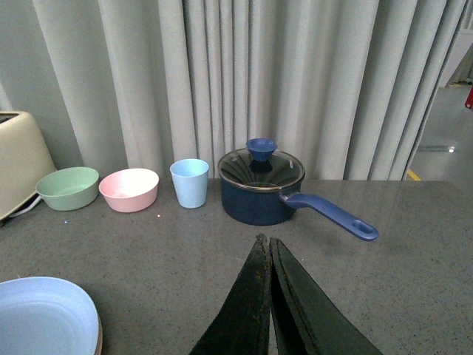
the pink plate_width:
11 cm.
